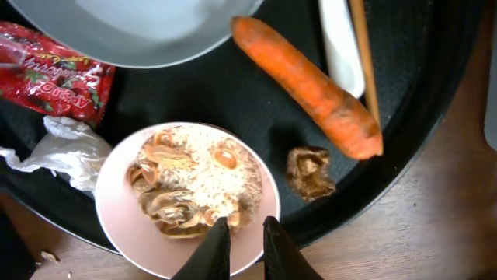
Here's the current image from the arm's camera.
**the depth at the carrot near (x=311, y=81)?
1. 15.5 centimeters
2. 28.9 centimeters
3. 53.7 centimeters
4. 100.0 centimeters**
1

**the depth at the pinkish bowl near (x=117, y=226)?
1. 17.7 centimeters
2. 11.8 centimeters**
1

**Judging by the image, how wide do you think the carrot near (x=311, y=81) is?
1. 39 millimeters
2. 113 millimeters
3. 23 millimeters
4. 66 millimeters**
3

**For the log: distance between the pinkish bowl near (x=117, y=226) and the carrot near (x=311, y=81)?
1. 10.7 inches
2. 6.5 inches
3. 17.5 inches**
2

